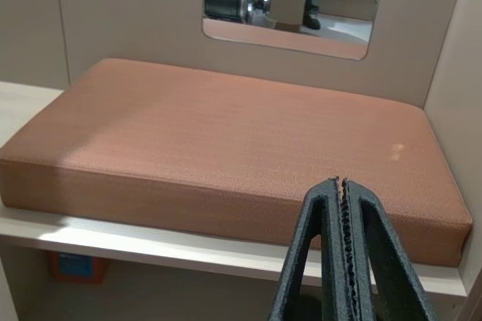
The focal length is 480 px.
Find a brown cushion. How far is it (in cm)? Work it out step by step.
Pixel: (233, 138)
Edge pixels: (22, 127), (458, 188)
Apparent size = √((458 − 22)² + (188 − 127)²) = 440 px
True size ≈ 67.0 cm
Depth = focal length × true size / apparent size = 480 × 67.0 / 440 = 73.1 cm
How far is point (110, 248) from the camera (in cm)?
65.8
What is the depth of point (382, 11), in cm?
93.0
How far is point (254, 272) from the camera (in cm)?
67.0
